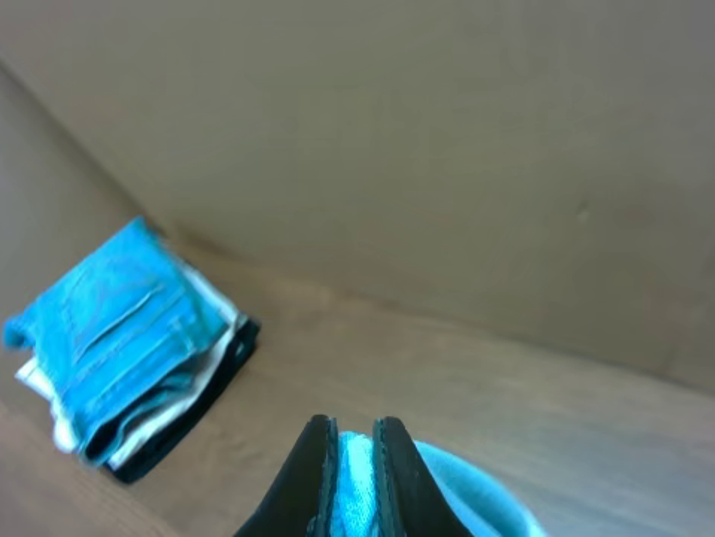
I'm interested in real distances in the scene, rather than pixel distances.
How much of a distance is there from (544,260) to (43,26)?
0.598 meters

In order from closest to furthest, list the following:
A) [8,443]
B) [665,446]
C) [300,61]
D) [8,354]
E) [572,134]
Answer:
[572,134] → [300,61] → [665,446] → [8,443] → [8,354]

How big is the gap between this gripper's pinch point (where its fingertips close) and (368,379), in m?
0.533

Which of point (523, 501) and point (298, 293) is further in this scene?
point (298, 293)

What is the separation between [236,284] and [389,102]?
48.4 cm

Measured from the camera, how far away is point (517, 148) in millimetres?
374

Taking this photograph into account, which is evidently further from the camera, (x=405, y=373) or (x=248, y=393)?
(x=248, y=393)

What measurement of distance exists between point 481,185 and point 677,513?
35.2 cm

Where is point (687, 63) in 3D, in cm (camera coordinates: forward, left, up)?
(27.4, -18.8, 11.7)

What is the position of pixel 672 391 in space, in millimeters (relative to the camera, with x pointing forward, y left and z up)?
(514, -336, -131)

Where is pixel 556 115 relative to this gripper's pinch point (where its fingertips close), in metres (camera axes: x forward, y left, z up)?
(0.242, -0.140, 0.141)

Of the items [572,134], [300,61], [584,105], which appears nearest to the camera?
[584,105]

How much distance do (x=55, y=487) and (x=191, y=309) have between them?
1.017 ft

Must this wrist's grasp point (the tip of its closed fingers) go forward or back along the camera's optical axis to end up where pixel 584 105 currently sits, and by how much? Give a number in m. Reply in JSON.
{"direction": "forward", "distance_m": 0.227}

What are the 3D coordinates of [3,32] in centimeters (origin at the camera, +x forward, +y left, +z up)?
(58.8, 43.9, 29.3)

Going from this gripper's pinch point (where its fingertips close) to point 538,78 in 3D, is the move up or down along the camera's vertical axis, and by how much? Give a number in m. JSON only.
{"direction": "up", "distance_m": 0.161}

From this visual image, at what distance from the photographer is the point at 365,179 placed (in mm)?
492

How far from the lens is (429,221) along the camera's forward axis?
0.499 meters

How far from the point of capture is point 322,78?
40.8 cm

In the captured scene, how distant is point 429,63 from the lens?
34.9 cm

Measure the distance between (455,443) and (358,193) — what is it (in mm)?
296

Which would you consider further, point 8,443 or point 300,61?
point 8,443

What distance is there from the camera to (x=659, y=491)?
1.506 feet

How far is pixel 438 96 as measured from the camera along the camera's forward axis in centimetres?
36.9

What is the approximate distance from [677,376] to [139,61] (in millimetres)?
661

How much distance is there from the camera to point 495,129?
0.370 metres

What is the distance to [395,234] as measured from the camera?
54.6cm
